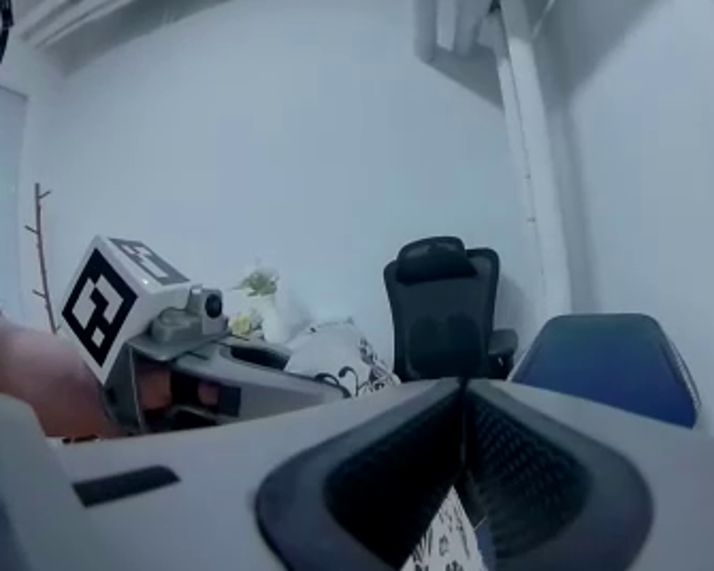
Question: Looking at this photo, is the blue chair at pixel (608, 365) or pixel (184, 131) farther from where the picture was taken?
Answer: Pixel (184, 131).

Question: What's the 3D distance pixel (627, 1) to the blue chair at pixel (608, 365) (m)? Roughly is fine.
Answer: Approximately 0.9 metres.

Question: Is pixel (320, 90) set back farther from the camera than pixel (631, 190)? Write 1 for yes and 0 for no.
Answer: 1

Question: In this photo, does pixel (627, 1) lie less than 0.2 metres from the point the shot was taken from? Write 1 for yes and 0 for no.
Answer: 0

